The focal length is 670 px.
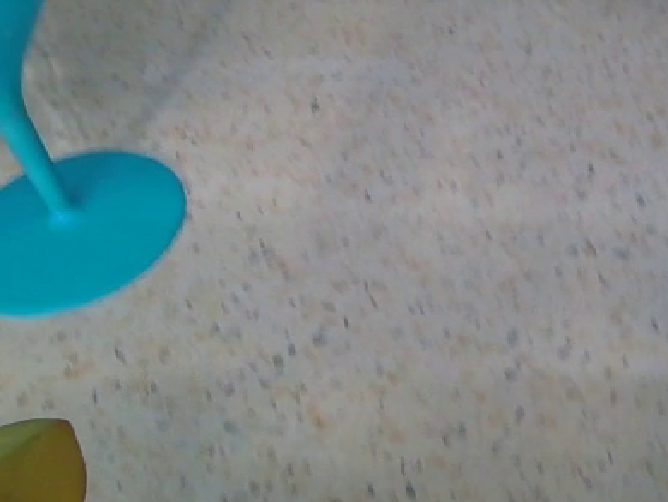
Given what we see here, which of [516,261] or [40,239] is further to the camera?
[40,239]

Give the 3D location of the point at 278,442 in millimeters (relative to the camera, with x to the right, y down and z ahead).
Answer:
(-13, 47, 170)

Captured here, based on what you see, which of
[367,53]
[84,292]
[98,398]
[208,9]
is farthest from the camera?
[208,9]

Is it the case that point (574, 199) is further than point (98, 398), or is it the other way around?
point (574, 199)

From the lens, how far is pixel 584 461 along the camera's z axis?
0.509ft

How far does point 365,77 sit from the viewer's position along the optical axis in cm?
27.4

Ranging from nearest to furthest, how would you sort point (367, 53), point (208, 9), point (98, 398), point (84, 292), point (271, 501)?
point (271, 501) → point (98, 398) → point (84, 292) → point (367, 53) → point (208, 9)

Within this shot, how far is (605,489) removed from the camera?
0.150 meters

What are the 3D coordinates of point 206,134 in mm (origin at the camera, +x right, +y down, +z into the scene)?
(-48, -45, 260)

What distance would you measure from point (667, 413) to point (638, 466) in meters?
0.017

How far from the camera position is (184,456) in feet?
0.561

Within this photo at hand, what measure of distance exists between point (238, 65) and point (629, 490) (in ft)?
0.736

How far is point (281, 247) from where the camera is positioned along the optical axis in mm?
215

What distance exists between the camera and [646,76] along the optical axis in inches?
10.00

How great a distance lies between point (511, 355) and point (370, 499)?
5.3cm

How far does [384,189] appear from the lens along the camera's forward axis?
0.227 m

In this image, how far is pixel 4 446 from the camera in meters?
0.088

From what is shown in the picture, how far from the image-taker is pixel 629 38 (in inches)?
10.76

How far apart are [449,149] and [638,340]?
96 millimetres

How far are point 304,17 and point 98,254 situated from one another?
15.8 centimetres

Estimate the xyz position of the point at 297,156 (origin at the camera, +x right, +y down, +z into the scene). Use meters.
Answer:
(-0.013, -0.034, 0.245)

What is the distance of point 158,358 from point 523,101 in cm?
16.1

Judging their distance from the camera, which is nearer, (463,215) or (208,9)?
(463,215)
